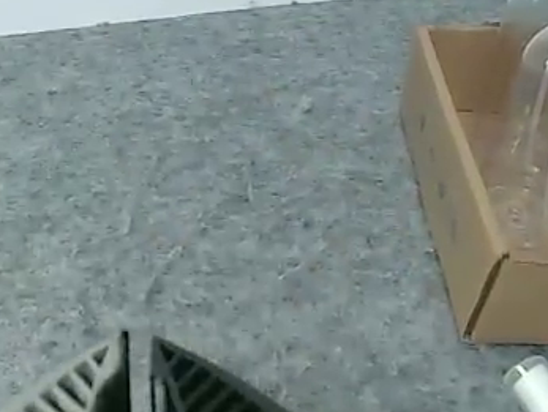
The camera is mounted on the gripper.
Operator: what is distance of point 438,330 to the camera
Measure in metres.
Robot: 0.338
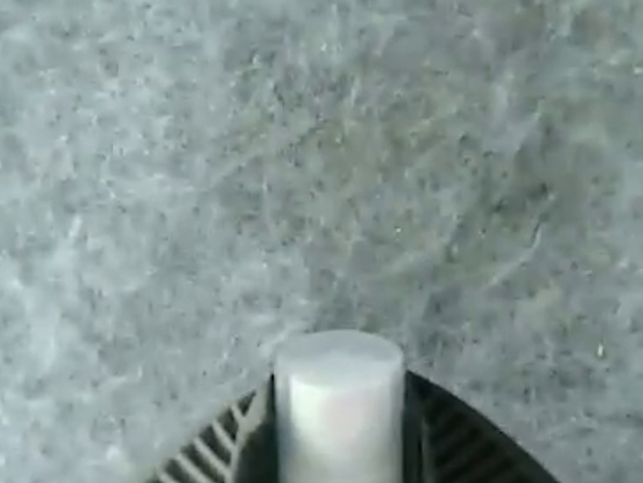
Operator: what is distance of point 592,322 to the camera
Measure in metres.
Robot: 0.155
